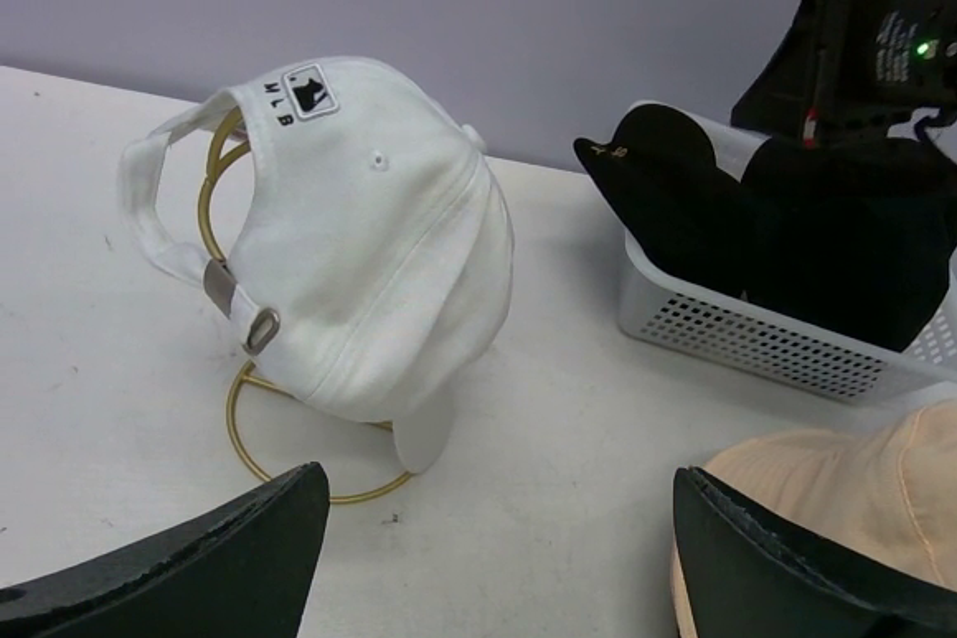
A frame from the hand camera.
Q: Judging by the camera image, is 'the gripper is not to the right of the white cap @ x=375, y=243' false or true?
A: false
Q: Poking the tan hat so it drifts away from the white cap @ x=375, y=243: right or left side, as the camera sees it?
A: left
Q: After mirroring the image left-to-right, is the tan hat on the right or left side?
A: left
